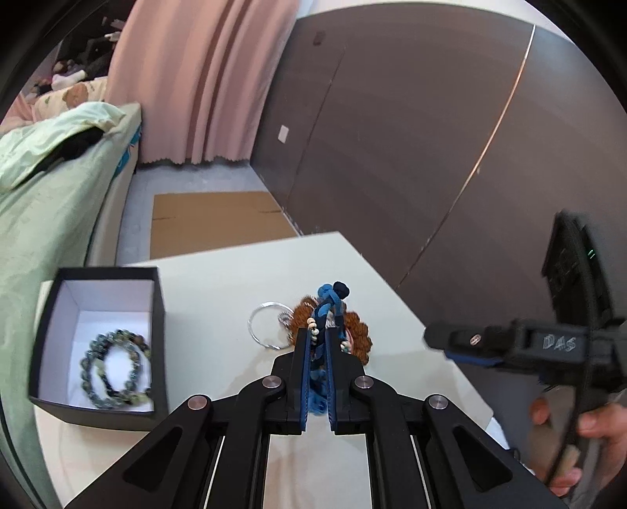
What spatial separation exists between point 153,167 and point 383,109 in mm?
1402

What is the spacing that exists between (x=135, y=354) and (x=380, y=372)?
8.93 inches

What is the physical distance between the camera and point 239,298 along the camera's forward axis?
23.7 centimetres

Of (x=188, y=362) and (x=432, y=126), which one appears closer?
(x=188, y=362)

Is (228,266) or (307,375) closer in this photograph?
(307,375)

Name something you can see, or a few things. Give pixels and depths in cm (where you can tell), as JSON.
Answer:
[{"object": "dark green bead bracelet", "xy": [114, 368]}, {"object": "open black box", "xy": [98, 345]}, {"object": "silver bangle", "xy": [269, 325]}, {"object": "dark wall", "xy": [412, 136], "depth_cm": 58.1}, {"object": "blue braided bracelet", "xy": [327, 304]}, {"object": "white table", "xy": [220, 281], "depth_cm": 24.3}]

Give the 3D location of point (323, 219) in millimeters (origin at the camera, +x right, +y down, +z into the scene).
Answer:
(35, -216, 976)

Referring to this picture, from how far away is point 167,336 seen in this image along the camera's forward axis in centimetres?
17.9

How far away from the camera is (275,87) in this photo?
1.180 metres

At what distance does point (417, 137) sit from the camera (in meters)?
0.568

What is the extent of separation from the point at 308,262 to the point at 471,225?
1.460ft

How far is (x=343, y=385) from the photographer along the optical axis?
79mm

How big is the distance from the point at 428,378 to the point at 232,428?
0.241 m

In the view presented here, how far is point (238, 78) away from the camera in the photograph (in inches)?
40.12

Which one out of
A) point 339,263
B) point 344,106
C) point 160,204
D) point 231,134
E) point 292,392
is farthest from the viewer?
point 231,134

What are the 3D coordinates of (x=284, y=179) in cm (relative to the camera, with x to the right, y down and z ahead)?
(-16.5, -49.4, 120.5)

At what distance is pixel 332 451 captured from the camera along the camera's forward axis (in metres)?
0.154

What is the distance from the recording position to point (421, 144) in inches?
22.25
